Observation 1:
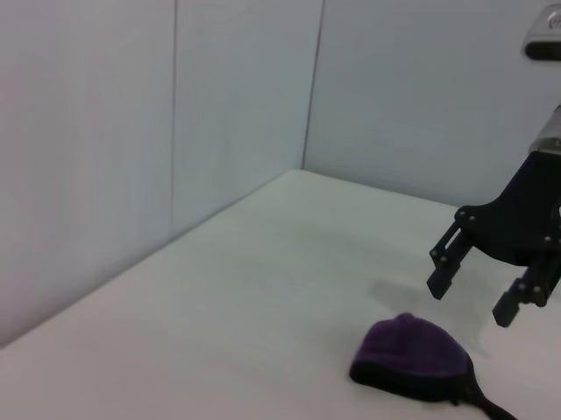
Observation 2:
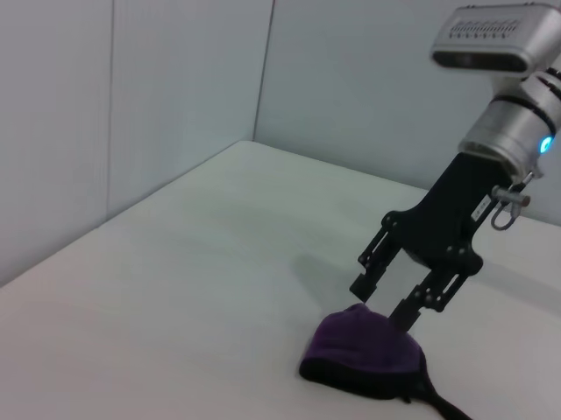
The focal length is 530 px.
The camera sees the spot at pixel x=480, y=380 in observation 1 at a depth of 18.3 inches.
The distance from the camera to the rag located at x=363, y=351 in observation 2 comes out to 16.5 inches.
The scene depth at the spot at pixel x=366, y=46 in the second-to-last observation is 32.2 inches.
